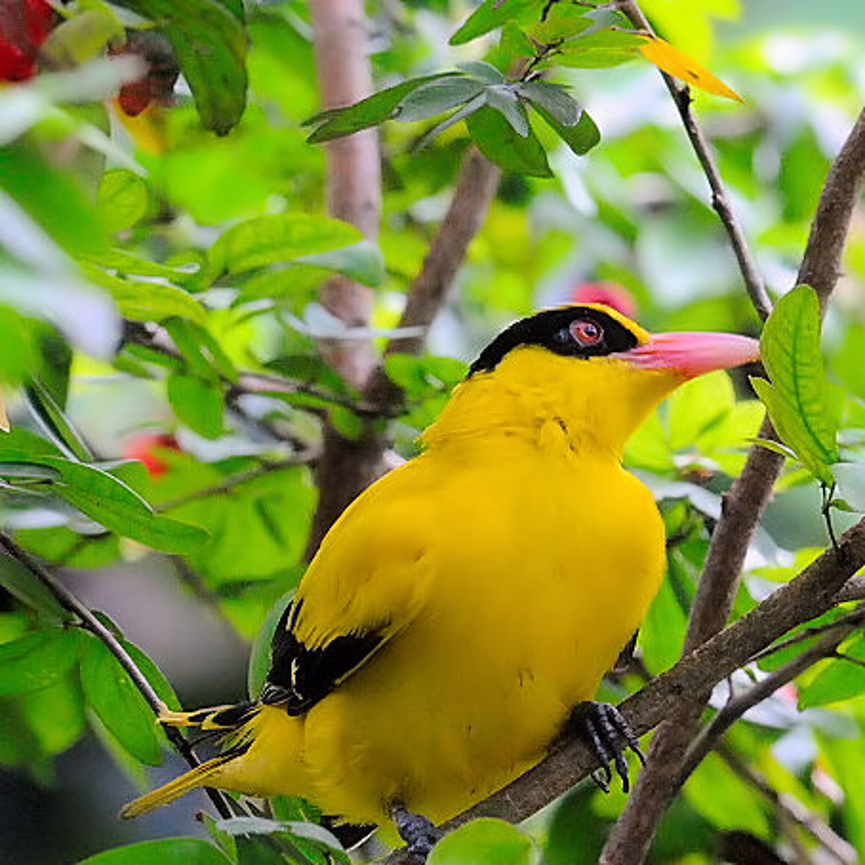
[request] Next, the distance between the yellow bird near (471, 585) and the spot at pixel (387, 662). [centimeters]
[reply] 2.6
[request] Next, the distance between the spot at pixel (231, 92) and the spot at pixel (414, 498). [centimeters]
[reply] 12.6
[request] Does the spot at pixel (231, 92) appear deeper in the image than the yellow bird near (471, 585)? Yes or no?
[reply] No
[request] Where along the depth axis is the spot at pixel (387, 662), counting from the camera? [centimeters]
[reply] 50.8
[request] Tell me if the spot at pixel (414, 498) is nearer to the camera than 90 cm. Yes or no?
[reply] Yes
